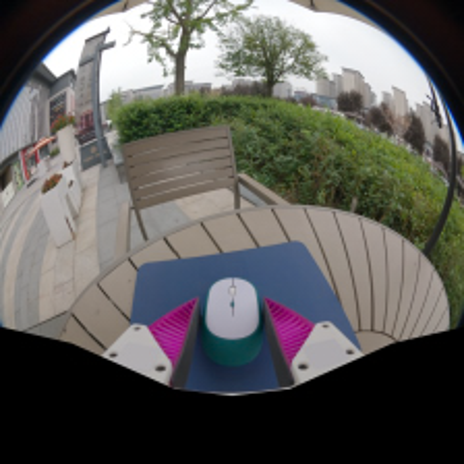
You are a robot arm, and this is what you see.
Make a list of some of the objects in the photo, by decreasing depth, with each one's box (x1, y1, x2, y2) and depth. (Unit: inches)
- brown slatted chair: [122, 126, 240, 240]; 26.8 in
- blue mouse pad: [130, 242, 360, 394]; 9.3 in

